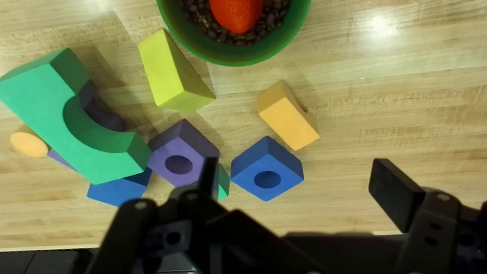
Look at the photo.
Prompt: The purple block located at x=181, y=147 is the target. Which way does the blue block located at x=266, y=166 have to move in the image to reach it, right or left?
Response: Left.

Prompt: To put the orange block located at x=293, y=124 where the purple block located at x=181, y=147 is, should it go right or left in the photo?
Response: Left.

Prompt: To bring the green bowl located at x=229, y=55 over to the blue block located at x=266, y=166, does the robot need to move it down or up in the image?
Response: Down.

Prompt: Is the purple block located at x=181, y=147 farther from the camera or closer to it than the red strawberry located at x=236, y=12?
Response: Farther.

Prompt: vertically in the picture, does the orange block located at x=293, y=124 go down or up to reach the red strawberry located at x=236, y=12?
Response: Up.

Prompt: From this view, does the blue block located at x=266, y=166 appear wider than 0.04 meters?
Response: Yes.

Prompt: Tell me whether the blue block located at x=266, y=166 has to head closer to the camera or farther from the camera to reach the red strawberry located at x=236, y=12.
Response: Closer.

